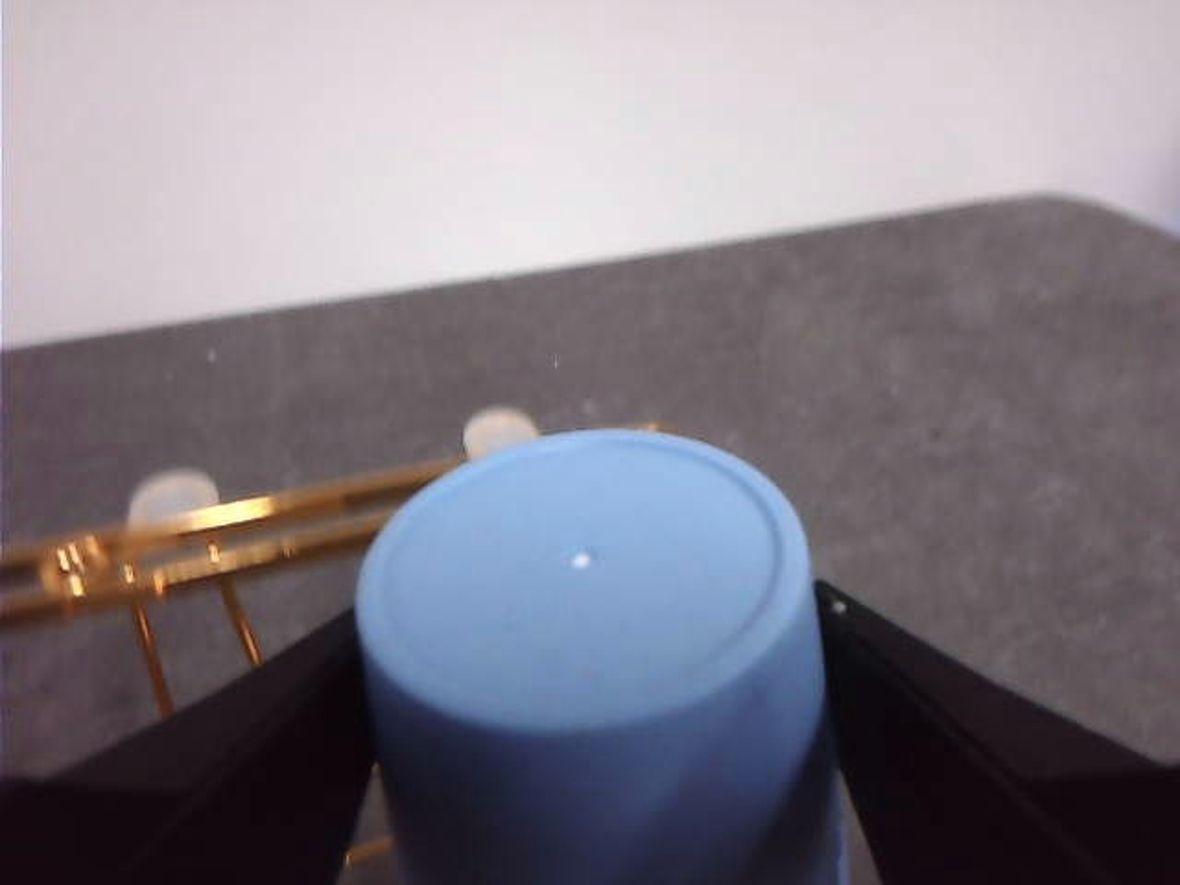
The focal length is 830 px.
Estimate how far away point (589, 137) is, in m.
0.608
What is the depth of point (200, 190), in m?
0.547
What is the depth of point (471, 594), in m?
0.098
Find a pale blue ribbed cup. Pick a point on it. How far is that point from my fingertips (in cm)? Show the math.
Where the fingertips would meet: pixel (603, 612), depth ≈ 13.3 cm
Pale blue ribbed cup: pixel (587, 609), depth ≈ 9.5 cm
Forward = object depth − fingertip depth = 9.5 − 13.3 = -3.8 cm
Right of the fingertips ≈ -0.2 cm
Down from the fingertips ≈ -0.8 cm
Total distance = √(forward² + right² + down²) = √((-3.8)² + (-0.2)² + (-0.8)²) = 3.9 cm
